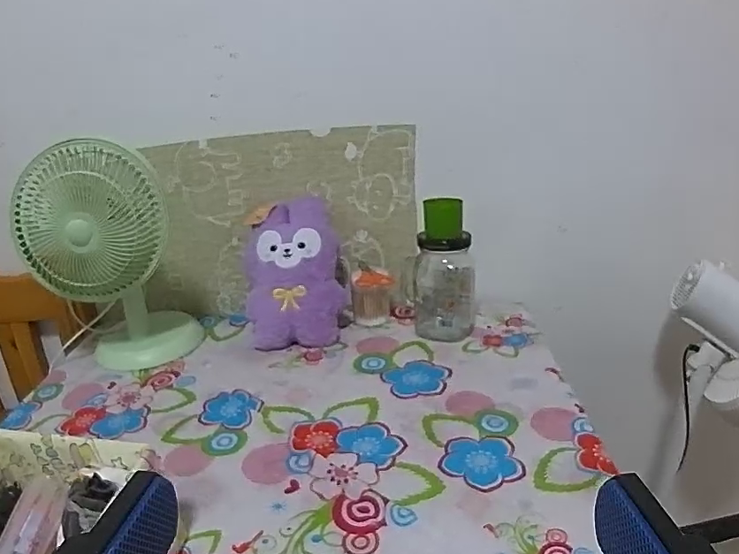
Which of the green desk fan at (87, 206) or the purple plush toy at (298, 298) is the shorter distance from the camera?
the green desk fan

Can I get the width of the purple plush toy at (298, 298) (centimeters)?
12.4 centimeters

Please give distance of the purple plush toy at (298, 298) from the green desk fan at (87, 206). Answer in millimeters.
302 millimeters

